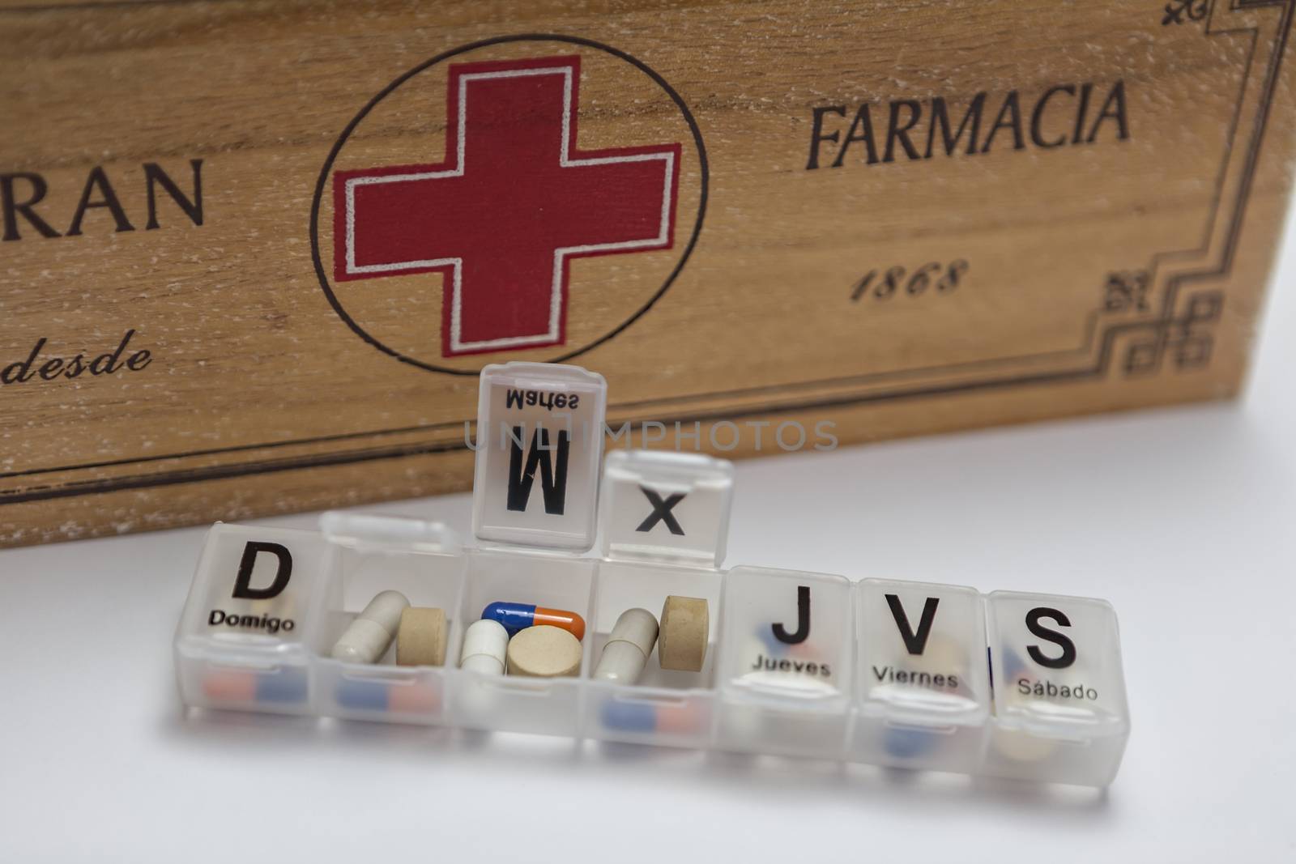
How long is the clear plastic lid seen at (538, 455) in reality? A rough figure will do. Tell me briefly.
30 millimetres or so.
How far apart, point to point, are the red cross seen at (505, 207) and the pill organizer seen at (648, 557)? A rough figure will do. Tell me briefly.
roughly 63 millimetres
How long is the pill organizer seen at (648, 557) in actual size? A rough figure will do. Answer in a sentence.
I'd put the pill organizer seen at (648, 557) at 149 millimetres.
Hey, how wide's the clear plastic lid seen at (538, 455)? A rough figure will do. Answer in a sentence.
I'd put it at 20 millimetres.
